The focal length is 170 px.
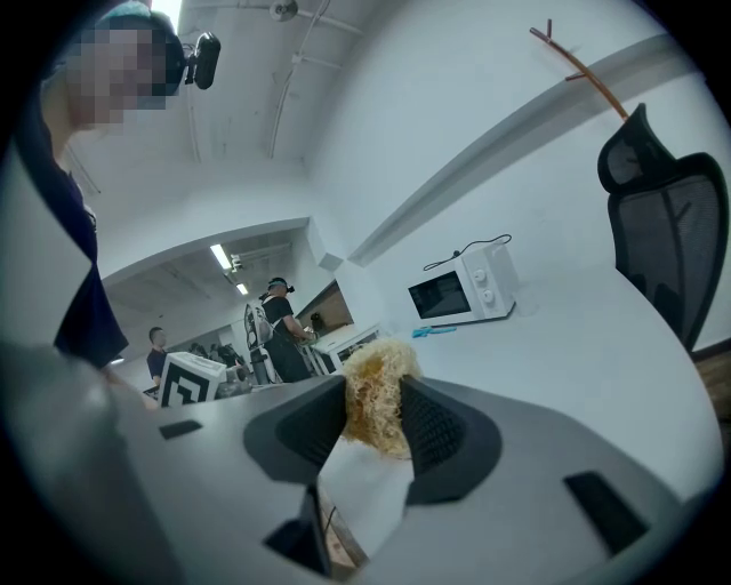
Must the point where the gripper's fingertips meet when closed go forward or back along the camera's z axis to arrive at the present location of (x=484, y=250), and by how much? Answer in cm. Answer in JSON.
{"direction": "forward", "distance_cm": 36.7}

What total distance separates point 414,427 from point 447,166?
106.2 centimetres

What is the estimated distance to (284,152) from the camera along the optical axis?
1710 millimetres

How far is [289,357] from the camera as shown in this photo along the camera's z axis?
4.635 ft

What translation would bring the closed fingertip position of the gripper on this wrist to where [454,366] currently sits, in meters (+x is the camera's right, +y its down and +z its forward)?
(0.217, 0.143, 0.292)

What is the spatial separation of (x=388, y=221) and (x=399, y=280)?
52.2cm

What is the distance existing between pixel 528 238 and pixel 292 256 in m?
4.224

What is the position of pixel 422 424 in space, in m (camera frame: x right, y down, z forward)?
(0.027, 0.072, 0.076)

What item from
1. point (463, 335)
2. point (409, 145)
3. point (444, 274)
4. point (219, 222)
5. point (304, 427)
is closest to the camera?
point (304, 427)

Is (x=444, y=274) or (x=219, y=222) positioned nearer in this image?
(x=444, y=274)

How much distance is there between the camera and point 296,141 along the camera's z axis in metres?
1.623

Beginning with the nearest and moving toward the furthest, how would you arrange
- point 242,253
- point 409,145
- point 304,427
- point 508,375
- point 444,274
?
point 304,427, point 508,375, point 444,274, point 409,145, point 242,253

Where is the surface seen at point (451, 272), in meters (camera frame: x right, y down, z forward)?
(0.285, -0.065, 0.582)

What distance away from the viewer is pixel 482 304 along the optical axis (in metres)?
0.521

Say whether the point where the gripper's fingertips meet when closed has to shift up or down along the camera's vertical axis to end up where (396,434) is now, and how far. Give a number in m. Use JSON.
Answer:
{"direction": "down", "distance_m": 0.041}

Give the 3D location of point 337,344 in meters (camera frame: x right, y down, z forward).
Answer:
(-0.287, 0.445, 1.360)

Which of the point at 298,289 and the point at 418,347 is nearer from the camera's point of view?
the point at 418,347

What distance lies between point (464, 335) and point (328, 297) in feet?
9.110

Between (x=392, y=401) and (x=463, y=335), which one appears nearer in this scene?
(x=392, y=401)

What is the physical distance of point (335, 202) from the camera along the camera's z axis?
1.646 metres

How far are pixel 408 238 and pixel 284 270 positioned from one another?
15.613 ft

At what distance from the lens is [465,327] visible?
59.8cm

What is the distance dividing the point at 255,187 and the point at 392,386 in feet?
7.569

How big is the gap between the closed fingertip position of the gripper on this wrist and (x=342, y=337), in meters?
1.526

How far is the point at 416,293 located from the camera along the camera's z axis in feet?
2.472

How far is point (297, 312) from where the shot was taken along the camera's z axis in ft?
16.675

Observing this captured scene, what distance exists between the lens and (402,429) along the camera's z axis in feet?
0.308
